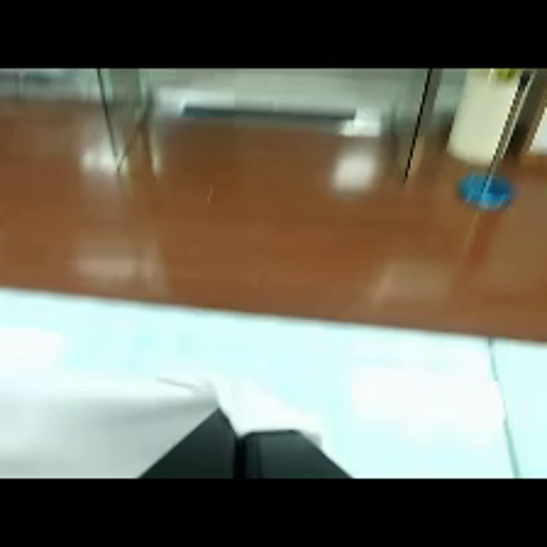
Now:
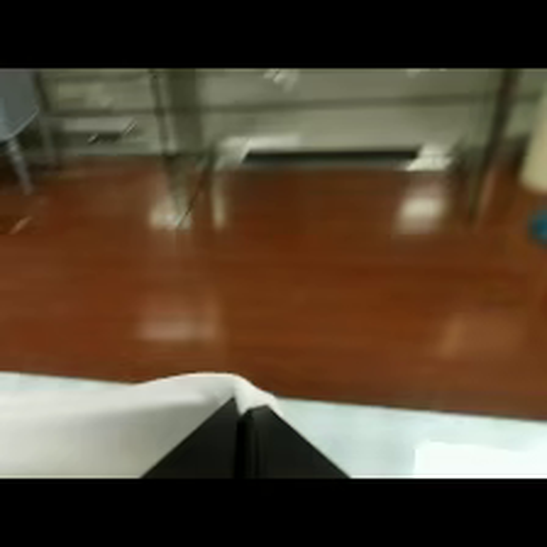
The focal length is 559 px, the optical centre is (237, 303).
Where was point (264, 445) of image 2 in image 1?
on the gripper
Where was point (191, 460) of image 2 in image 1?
on the gripper
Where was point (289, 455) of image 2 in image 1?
on the gripper
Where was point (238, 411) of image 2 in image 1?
on the gripper
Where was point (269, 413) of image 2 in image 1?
on the gripper
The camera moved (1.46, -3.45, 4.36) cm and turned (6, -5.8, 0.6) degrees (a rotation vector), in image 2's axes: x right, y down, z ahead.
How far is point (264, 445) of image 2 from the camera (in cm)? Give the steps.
In image 1: it moves with the camera, so can't triangulate
Estimated depth: about 15.3 cm
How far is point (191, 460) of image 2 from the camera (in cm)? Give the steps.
In image 1: it moves with the camera, so can't triangulate
Estimated depth: about 14.1 cm
